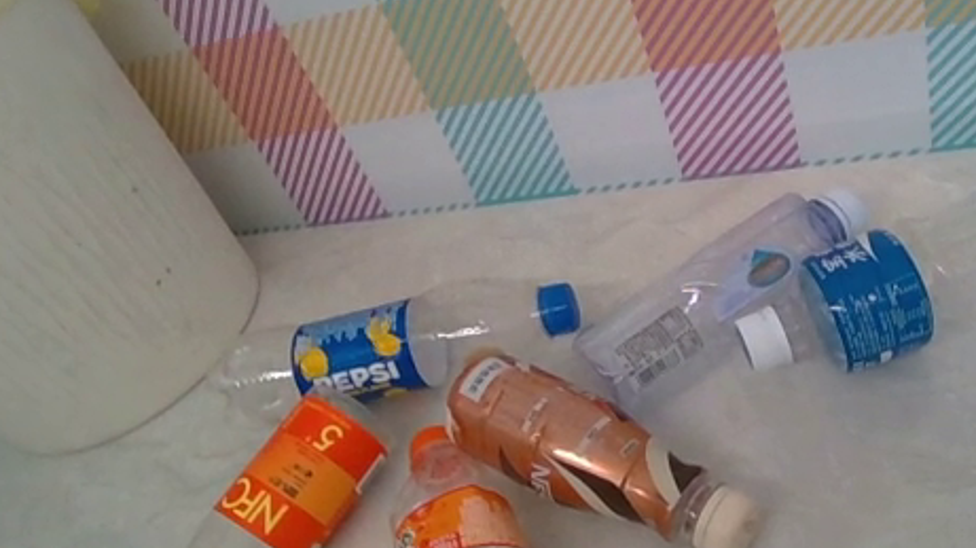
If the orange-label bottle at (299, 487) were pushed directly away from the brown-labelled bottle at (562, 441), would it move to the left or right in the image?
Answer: left
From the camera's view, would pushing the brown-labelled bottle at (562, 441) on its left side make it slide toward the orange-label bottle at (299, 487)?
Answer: no
